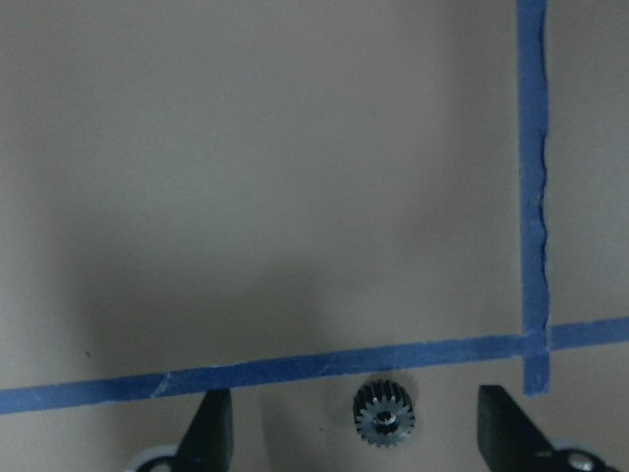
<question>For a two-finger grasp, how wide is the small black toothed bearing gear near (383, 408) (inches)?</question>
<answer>Probably around 0.8 inches.</answer>
